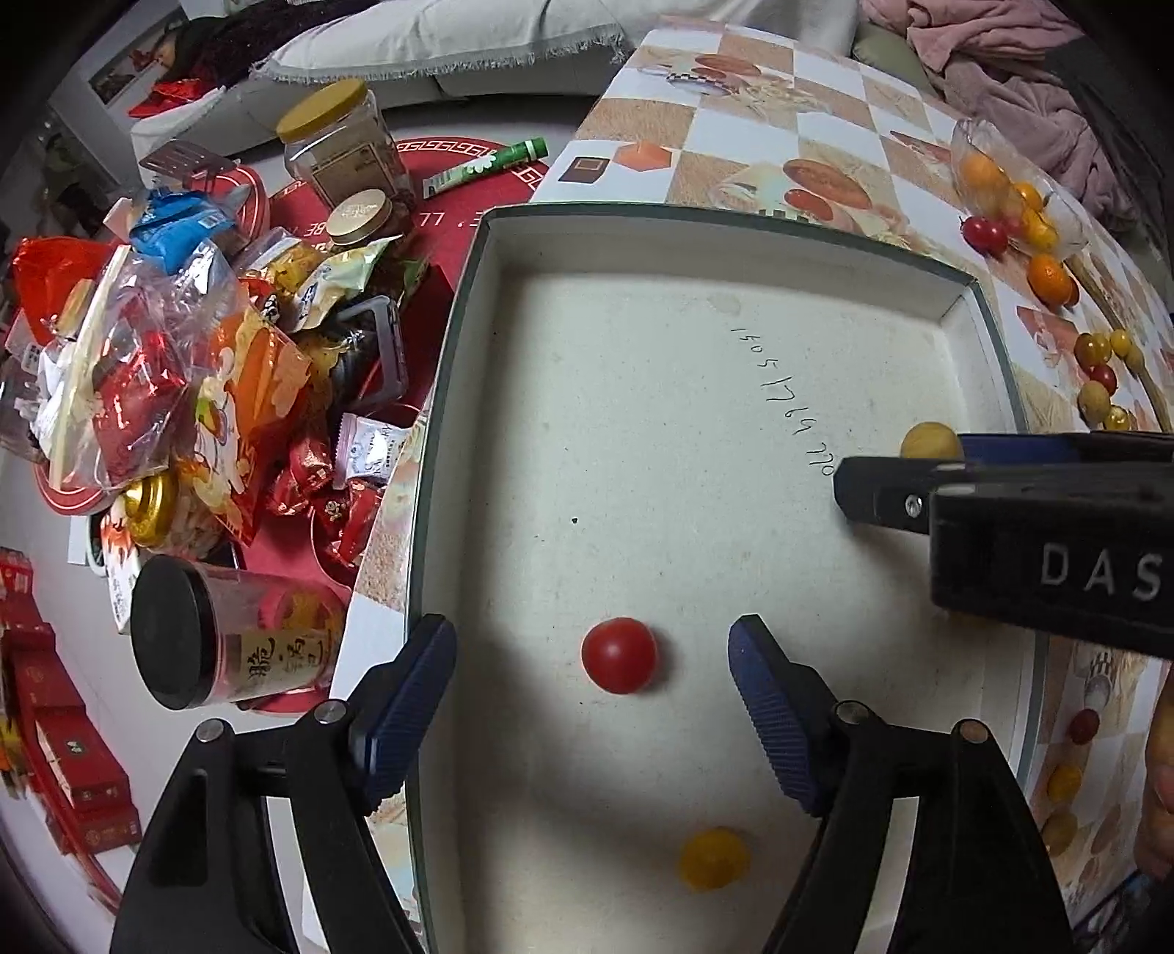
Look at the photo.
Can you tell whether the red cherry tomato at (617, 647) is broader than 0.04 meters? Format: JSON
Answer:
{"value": false}
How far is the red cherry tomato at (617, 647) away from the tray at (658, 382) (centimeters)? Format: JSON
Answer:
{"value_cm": 8.9}
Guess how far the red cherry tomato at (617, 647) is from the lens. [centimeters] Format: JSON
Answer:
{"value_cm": 11.5}
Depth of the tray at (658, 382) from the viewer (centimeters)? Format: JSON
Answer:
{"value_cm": 15.2}
